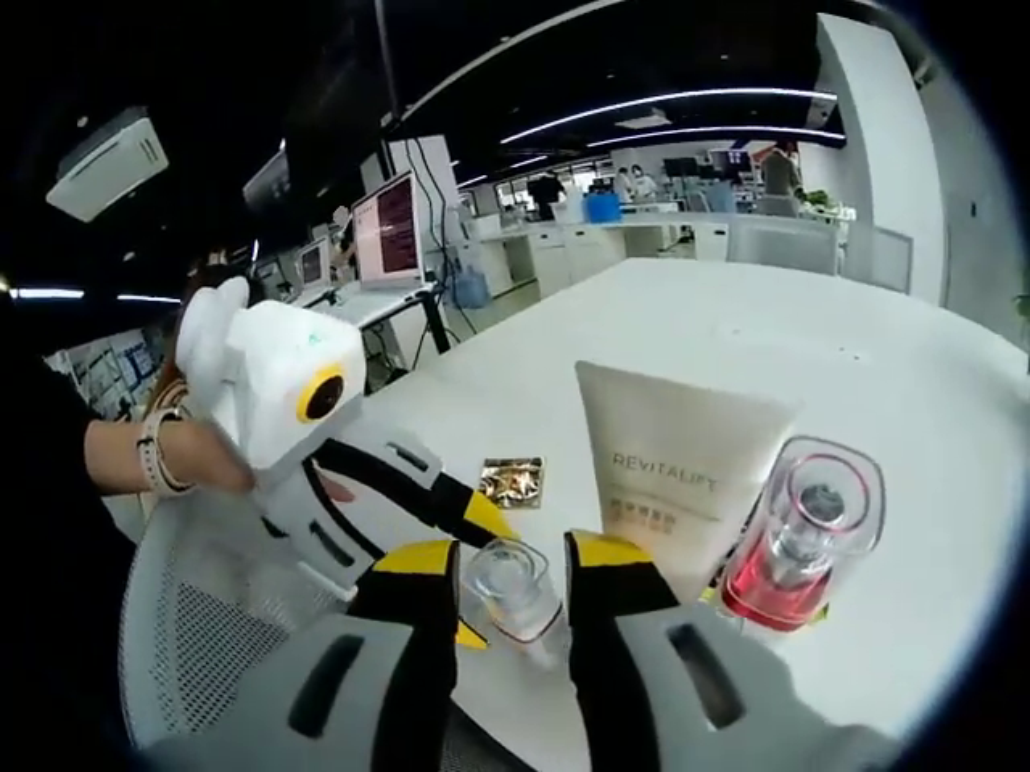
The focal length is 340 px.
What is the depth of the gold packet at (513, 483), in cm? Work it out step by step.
Physical size ≈ 6.4 cm
Opposite edges: (478, 483), (543, 483)
Size in the image = 543 - 478 = 65 px
Distance from the camera = focal length × physical size / size in the image = 340 × 6.4 / 65 = 33.5 cm
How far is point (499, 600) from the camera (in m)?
0.13
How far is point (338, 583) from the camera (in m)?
0.12
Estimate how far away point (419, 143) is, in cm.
362.9
